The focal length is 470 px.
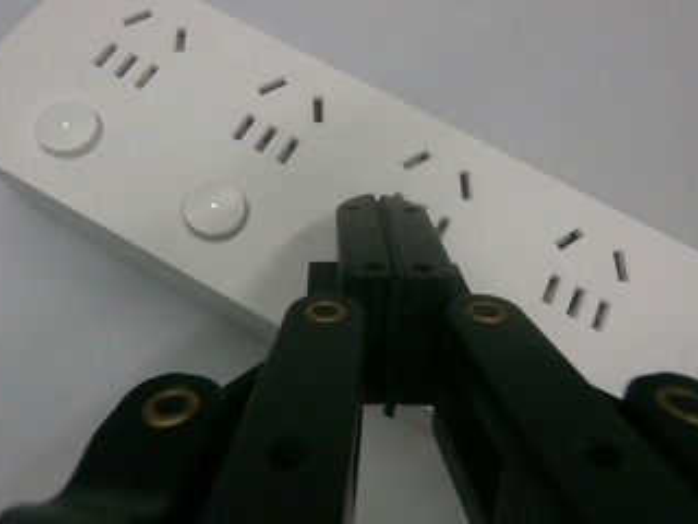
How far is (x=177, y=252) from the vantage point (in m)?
0.106

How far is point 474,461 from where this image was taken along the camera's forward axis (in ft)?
0.229

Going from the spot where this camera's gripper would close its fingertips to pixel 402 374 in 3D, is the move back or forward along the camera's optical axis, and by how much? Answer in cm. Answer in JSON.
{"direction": "back", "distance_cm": 3.0}

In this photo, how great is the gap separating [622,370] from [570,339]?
0.013 m

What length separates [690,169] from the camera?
0.540 feet

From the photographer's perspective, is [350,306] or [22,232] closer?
[350,306]

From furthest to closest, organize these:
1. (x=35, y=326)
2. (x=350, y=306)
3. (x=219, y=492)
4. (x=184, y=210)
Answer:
1. (x=35, y=326)
2. (x=184, y=210)
3. (x=350, y=306)
4. (x=219, y=492)

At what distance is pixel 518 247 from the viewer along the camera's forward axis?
0.114 m

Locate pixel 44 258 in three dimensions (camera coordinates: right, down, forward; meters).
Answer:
(-0.088, -0.001, 0.134)

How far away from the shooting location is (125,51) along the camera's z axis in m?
0.122

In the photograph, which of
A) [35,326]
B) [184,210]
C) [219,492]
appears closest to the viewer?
[219,492]

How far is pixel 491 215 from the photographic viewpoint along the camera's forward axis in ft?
0.382

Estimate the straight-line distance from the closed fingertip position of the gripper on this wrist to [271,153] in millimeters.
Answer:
43

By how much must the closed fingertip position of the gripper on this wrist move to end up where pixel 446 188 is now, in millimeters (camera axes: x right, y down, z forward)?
(15, -25, 5)

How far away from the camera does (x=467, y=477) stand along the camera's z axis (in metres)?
0.072

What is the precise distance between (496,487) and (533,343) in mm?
20

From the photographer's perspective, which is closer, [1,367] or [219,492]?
[219,492]

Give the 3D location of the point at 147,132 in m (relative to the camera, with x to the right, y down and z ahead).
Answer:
(-0.050, -0.032, 0.115)

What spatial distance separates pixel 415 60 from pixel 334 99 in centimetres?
6.2

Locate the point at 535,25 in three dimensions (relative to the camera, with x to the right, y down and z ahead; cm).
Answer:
(7.1, -9.1, 18.1)

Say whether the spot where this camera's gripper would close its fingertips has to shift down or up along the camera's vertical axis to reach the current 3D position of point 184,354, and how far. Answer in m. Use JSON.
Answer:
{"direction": "down", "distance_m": 0.019}

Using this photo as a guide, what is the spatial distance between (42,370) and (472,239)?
0.386 feet

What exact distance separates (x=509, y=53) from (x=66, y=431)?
0.188 m

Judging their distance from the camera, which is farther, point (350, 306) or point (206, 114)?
point (206, 114)

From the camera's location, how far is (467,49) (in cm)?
17.4

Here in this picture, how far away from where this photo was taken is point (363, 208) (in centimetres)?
10.0
